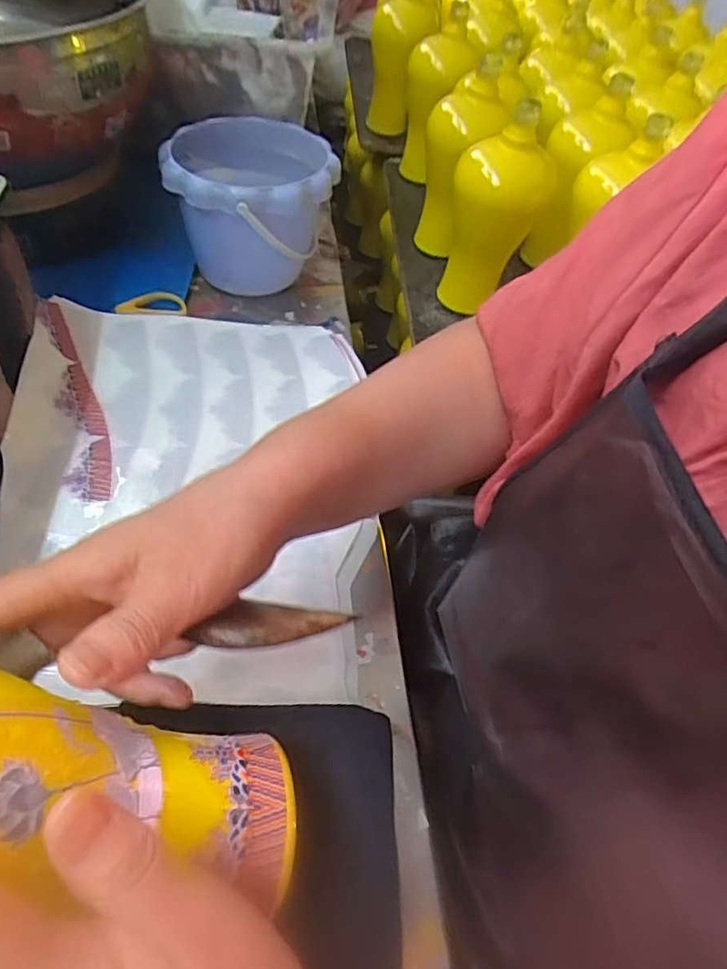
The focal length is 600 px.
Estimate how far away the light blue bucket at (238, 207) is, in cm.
55.8
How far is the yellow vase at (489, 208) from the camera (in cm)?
64.1
